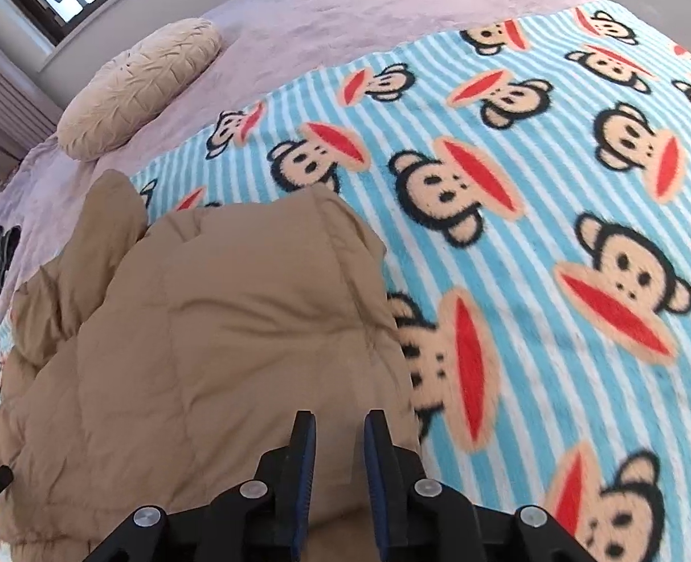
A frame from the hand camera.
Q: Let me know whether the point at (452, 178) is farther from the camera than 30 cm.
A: No.
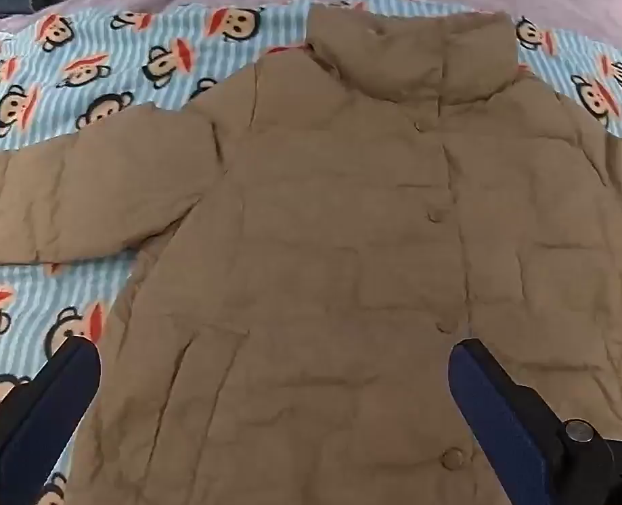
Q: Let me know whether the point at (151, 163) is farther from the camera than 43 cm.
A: No.
